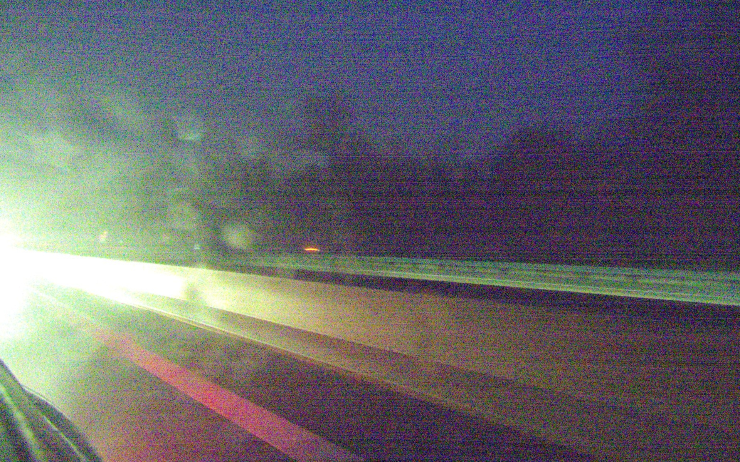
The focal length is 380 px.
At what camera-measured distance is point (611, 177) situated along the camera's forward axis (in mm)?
24806

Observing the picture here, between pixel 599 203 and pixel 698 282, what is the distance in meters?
9.69

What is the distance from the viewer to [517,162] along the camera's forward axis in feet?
93.8

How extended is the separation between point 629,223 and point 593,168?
495 centimetres

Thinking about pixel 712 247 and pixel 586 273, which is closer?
pixel 586 273

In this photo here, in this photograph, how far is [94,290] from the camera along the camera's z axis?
1041 centimetres

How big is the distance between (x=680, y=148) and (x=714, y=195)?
5505 millimetres

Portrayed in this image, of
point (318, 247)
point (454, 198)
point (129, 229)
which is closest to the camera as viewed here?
point (129, 229)

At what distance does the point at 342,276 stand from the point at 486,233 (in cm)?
3288

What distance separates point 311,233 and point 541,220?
23769mm

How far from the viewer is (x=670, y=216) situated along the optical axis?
2293 cm

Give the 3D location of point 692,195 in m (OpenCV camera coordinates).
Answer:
(19.60, -1.99, 22.96)

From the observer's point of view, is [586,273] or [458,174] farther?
[458,174]

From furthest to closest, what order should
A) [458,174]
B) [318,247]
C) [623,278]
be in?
[318,247] > [458,174] > [623,278]

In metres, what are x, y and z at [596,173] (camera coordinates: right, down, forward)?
(15.74, -3.72, 26.02)

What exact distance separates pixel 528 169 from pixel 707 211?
36.2 ft

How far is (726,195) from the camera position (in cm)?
2456

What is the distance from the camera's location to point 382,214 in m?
38.0

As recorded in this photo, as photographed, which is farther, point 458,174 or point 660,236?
point 458,174

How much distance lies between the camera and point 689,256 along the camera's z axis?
23137mm

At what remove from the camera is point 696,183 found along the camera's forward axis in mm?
22718

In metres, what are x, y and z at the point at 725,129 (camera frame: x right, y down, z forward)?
(24.55, -6.65, 26.15)

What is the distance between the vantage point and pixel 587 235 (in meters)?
28.2
